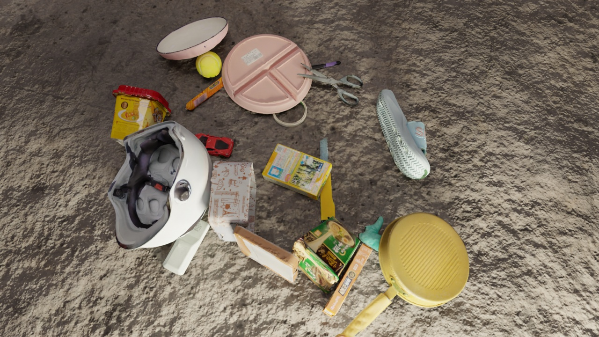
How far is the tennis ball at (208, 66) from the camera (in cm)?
107.9
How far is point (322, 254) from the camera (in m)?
0.84
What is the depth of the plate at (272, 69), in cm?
107.7
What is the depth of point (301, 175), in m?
0.97
